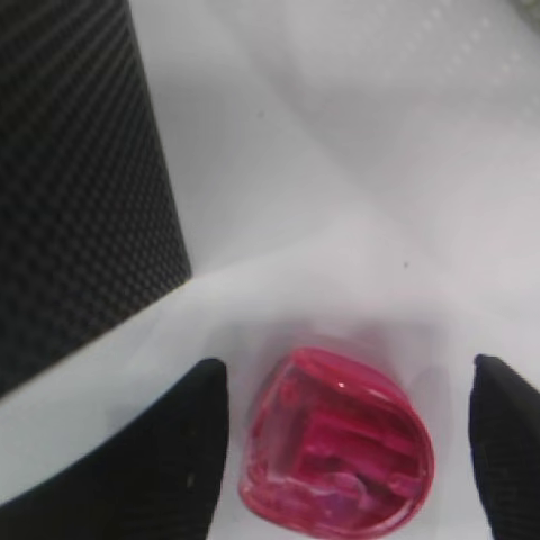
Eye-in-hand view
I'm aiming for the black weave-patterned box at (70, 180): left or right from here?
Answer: left
